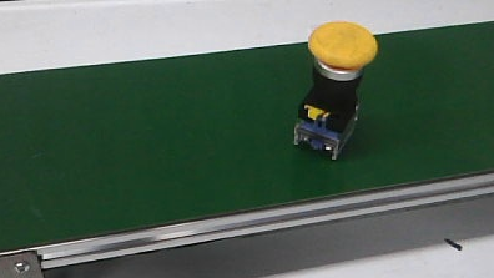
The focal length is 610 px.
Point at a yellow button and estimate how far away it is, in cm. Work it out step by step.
Pixel: (342, 45)
Edge pixels: (309, 45), (377, 45)
Size in the image = 377 - 309 = 68 px
True size ≈ 3.7 cm
Distance from the camera = focal length * true size / size in the image = 610 * 3.7 / 68 = 33.2 cm
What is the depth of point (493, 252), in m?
0.434
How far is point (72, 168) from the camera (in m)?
0.365
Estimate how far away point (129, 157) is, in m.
0.374
